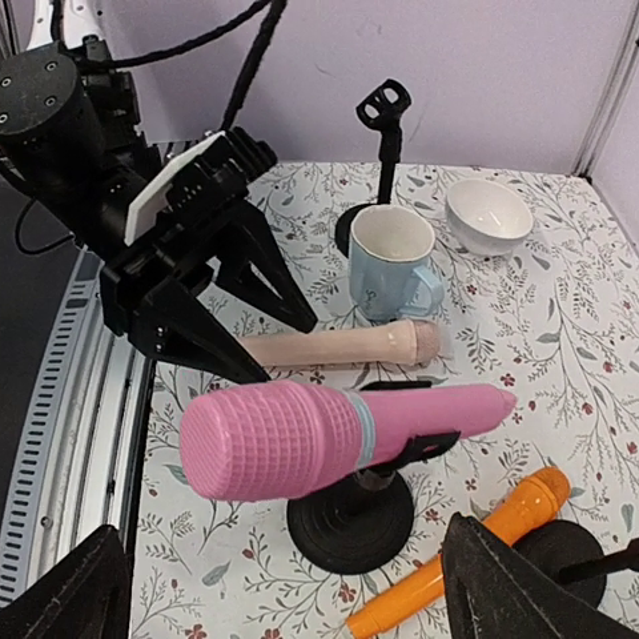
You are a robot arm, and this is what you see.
Q: On screen, relative to the pink microphone at <273, 439>, is the mug at <392, 240> up or down?
A: up
Q: Is the orange microphone at <539, 495> farther from the camera than the pink microphone at <273, 439>? Answer farther if so, closer if not.
A: farther
Q: Is the pink microphone at <273, 439> farther from the camera than the mug at <392, 240>? Answer farther if so, closer if not.
A: closer
Q: Left or right: in which direction does the orange microphone at <539, 495> need to move to be horizontally centred, with the camera kept still?
A: left
Q: From the mug at <392, 240>, is the gripper toward the left or right edge of the image?
A: left
